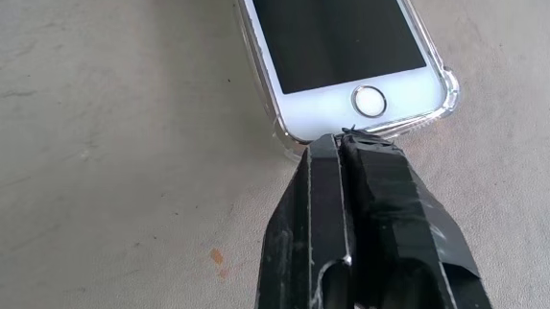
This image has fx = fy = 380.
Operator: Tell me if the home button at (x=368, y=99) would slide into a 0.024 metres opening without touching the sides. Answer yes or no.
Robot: yes
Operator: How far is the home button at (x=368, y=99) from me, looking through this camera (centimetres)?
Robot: 11.3 centimetres
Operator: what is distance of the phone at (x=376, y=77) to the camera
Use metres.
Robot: 0.116 metres
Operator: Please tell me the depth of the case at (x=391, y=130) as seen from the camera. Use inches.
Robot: 4.4 inches
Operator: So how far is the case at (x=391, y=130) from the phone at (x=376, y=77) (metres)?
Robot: 0.017 metres
